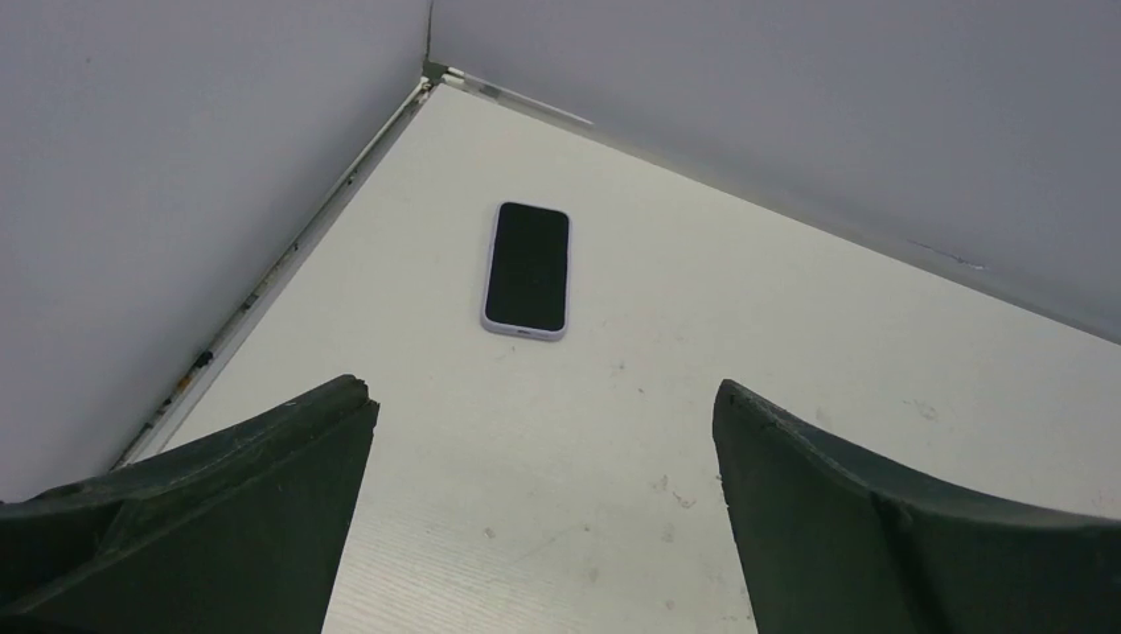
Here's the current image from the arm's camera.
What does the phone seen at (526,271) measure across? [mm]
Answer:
approx. 73 mm
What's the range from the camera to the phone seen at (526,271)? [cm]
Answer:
approx. 52.4 cm
